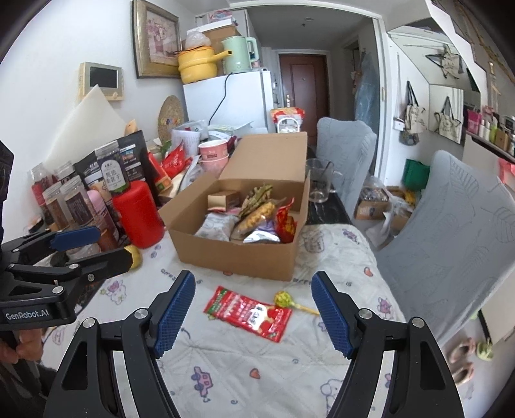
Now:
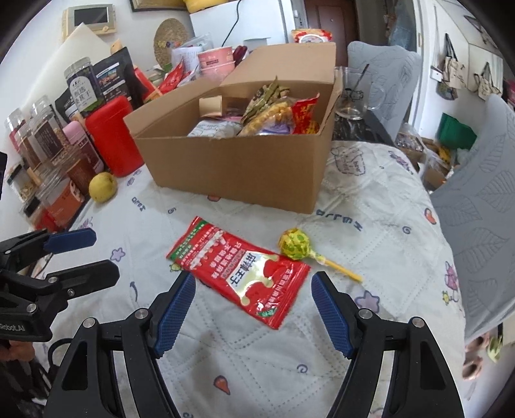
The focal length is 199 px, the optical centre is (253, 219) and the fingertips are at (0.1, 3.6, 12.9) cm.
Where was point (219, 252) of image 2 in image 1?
[240, 306]
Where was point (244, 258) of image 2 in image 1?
[255, 309]
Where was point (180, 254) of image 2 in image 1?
[215, 309]
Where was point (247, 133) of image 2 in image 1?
[246, 228]
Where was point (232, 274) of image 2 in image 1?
[250, 317]
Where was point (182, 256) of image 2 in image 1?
[217, 310]
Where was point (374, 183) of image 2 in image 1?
[330, 256]
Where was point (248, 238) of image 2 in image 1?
[255, 298]
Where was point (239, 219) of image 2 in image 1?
[248, 287]
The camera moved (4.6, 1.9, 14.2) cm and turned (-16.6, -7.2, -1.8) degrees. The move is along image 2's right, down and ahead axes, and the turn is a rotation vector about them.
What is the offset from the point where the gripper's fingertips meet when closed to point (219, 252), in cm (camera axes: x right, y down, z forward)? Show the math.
In image 1: (240, 306)
Lens distortion: small
With the camera's turn undone = (240, 306) rotated by (16.6, 7.2, 1.8) degrees = (264, 243)
Shift in x = 264 - 219 = 45 px
Pixels from centre = 264 - 253 = 11 px
Depth = (focal length × move right - pixels from centre × move ahead) / shift = (199 × 4.6 - 11 × 14.2) / 45 = (915.4 - 156.2) / 45 = 759.2 / 45 = 16.9 cm
Right of the camera = (x - centre x) × depth / focal length = (219 - 253) × 16.9 / 199 = -2.9 cm
Down from the camera = (y - centre y) × depth / focal length = (252 - 219) × 16.9 / 199 = 2.8 cm
Offset = (right, down, depth) - fingertips = (-2.9, 2.8, 16.9) - (0.1, 3.6, 12.9) = (-3.0, -0.8, 4.0) cm
Would the fingertips close on that exact spot? no
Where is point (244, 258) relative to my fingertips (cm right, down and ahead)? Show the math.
In image 1: (255, 309)
Lens distortion: small
With the camera's turn undone = (255, 309) rotated by (16.6, 7.2, 1.8) degrees = (277, 247)
Shift in x = 277 - 244 = 33 px
Pixels from centre = 277 - 253 = 24 px
Depth = (focal length × move right - pixels from centre × move ahead) / shift = (199 × 4.6 - 24 × 14.2) / 33 = (915.4 - 340.8) / 33 = 574.6 / 33 = 17.4 cm
Right of the camera = (x - centre x) × depth / focal length = (244 - 253) × 17.4 / 199 = -0.8 cm
Down from the camera = (y - centre y) × depth / focal length = (258 - 219) × 17.4 / 199 = 3.4 cm
Offset = (right, down, depth) - fingertips = (-0.8, 3.4, 17.4) - (0.1, 3.6, 12.9) = (-0.9, -0.2, 4.5) cm
Would the fingertips close on that exact spot? no
